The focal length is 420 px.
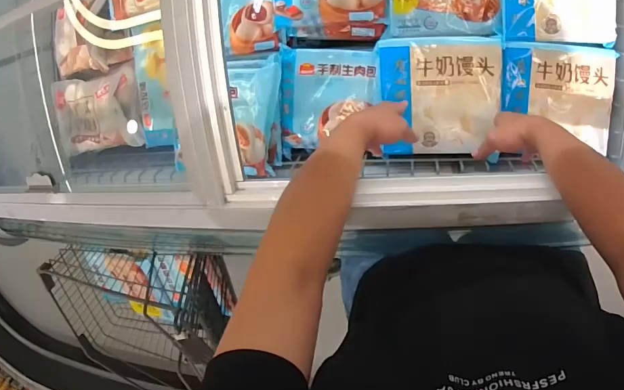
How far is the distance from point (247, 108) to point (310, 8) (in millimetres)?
213

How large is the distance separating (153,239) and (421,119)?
25.40 inches

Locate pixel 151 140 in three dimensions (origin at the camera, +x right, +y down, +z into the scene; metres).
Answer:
(-0.399, -0.123, 0.958)

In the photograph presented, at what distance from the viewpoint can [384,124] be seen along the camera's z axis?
53.4 cm

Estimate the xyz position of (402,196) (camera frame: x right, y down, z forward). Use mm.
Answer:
(114, 2, 514)

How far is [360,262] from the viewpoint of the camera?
2.033ft

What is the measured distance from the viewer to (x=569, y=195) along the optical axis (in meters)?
0.40

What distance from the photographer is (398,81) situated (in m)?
0.70

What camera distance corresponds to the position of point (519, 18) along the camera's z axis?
0.59 metres

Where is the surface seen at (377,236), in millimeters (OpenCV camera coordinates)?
(104, 67, 662)

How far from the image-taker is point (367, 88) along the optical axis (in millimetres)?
748

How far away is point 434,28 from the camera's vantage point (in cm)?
67.9

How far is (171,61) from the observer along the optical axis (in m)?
0.48

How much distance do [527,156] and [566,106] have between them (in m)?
0.13

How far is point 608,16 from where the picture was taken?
21.10 inches

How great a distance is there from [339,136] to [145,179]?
1.789ft
